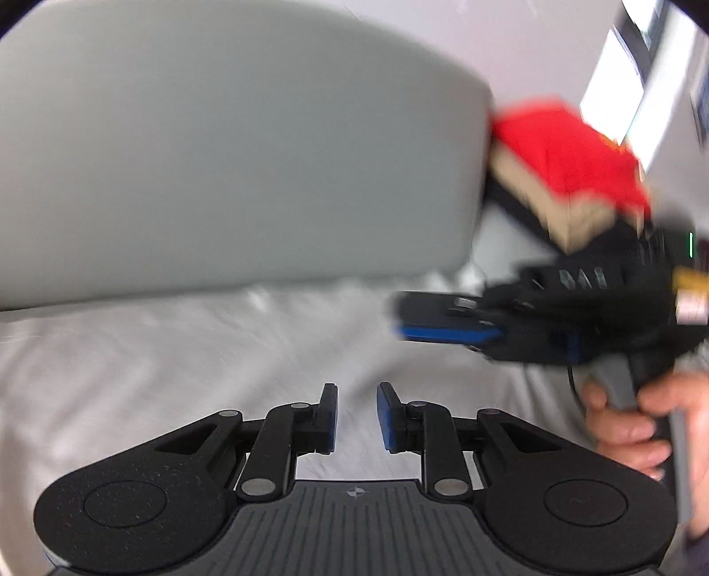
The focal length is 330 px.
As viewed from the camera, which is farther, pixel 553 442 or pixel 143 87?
pixel 143 87

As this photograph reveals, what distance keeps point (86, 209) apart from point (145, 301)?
106mm

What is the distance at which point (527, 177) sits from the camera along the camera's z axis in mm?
345

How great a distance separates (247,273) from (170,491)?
0.851ft

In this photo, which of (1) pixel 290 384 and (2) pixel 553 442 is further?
(1) pixel 290 384

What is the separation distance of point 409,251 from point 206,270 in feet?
0.73

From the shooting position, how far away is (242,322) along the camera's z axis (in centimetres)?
23.9

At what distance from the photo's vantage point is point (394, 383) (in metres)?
0.24

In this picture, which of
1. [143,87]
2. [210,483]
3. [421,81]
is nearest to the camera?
[210,483]

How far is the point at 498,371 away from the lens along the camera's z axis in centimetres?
30.1

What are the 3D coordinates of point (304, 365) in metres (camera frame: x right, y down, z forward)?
(-0.038, 0.038, 0.229)

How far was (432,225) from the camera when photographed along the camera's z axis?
1.241ft

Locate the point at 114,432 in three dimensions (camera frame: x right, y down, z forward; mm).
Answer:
(-139, 69, 140)

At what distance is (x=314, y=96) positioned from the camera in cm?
26.3

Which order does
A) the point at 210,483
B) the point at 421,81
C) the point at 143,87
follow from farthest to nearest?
the point at 421,81, the point at 143,87, the point at 210,483

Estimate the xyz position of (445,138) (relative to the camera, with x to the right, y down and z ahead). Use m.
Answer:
(0.106, -0.207, 0.347)

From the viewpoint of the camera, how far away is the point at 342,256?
335 mm

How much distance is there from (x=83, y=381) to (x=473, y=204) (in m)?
0.45

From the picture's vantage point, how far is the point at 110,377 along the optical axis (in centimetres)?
16.2

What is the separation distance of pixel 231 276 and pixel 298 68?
0.21m

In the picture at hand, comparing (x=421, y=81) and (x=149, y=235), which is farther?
(x=421, y=81)

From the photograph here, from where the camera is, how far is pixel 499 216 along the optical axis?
38.2 centimetres

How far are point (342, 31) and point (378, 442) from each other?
0.38 metres
